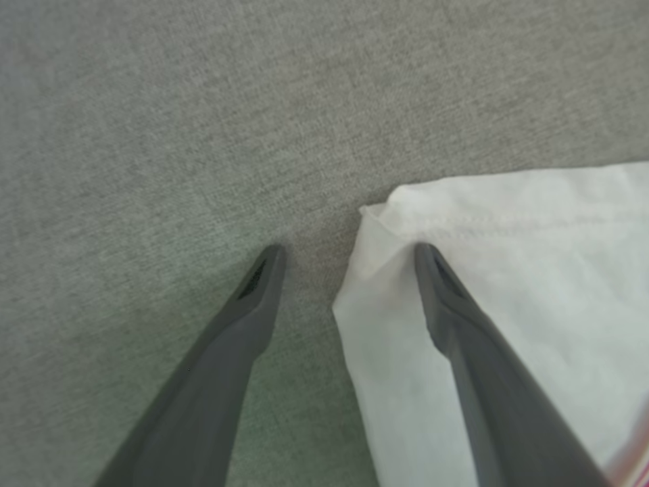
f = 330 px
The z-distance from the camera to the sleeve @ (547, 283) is 9.2 cm.
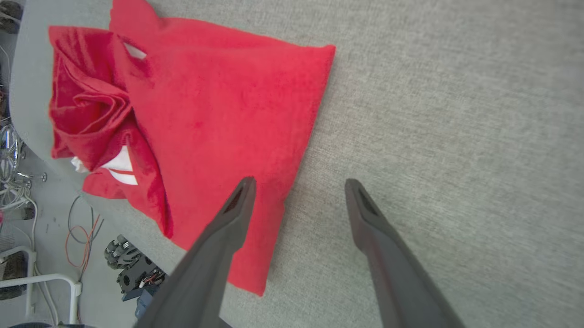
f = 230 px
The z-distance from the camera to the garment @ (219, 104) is 14.4 cm.
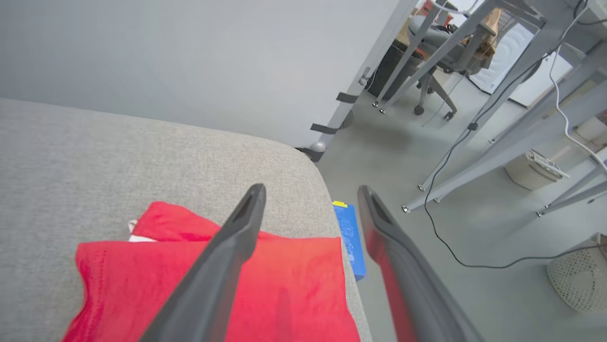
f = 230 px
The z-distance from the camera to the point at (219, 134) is 34.5 cm.
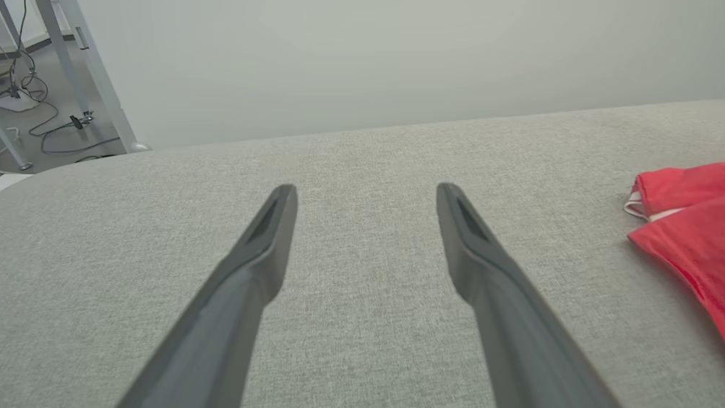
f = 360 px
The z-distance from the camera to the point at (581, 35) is 55.4 cm.
